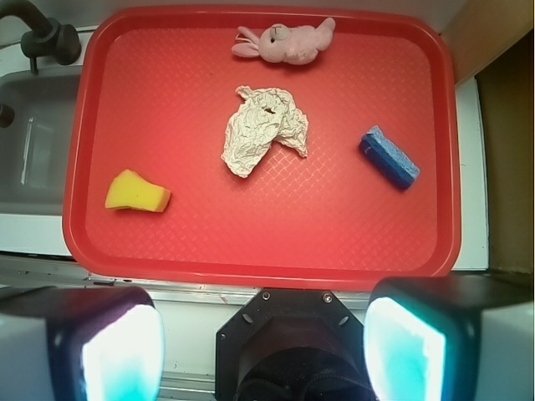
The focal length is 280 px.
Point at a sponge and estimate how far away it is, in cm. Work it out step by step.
Location: (136, 192)
Edge pixels: (109, 188), (171, 193)
Apparent span = √((171 − 109)² + (193 − 188)²) = 62 px
Physical span ≈ 6.6 cm
Depth = focal length × physical span / apparent span = 280 × 6.6 / 62 = 29.8 cm
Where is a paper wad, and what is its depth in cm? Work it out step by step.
Location: (263, 129)
Edge pixels: (225, 130), (306, 135)
Apparent span = √((306 − 225)² + (135 − 130)²) = 81 px
Physical span ≈ 8.8 cm
Depth = focal length × physical span / apparent span = 280 × 8.8 / 81 = 30.4 cm
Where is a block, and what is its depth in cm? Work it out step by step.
Location: (389, 157)
Edge pixels: (364, 134), (412, 183)
Apparent span = √((412 − 364)² + (183 − 134)²) = 69 px
Physical span ≈ 7.3 cm
Depth = focal length × physical span / apparent span = 280 × 7.3 / 69 = 29.6 cm
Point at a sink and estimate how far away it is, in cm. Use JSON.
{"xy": [33, 142], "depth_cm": 32.1}
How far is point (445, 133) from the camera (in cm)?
29.8
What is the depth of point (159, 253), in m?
0.301
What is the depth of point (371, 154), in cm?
29.4
